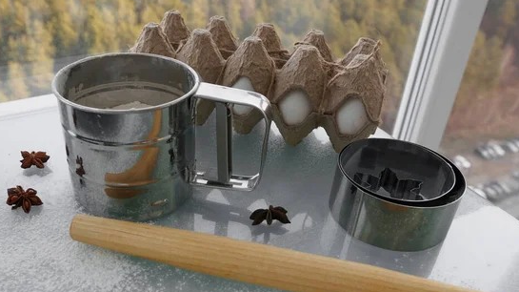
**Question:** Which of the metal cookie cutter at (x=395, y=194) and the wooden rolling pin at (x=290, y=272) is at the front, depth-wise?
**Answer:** The wooden rolling pin.

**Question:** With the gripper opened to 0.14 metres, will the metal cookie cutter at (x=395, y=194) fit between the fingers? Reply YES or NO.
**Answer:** YES.

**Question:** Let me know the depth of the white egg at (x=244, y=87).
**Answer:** Approx. 0.689 metres.

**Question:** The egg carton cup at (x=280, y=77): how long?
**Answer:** Approx. 0.222 metres.

